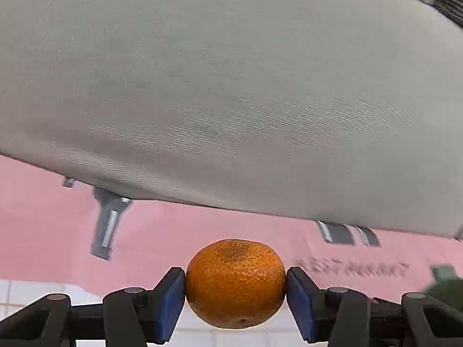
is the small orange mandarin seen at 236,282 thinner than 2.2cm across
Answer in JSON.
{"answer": false}
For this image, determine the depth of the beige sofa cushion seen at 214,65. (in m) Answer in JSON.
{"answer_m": 0.310}
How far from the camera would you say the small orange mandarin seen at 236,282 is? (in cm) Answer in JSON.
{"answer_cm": 12.3}
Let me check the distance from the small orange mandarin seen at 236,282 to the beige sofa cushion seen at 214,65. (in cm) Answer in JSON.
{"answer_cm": 24.0}
